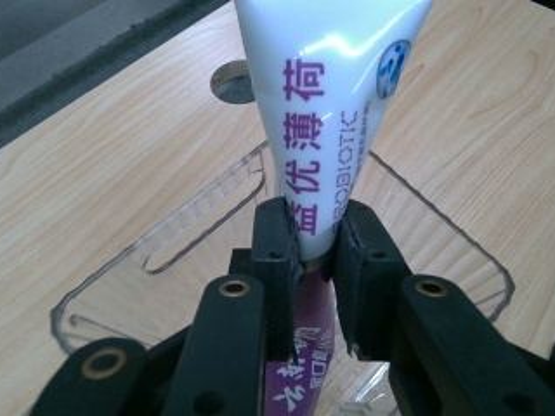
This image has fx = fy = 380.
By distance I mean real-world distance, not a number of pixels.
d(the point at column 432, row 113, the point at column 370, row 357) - 24.5cm
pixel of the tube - column 325, row 111
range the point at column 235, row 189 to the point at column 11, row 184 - 21.7cm
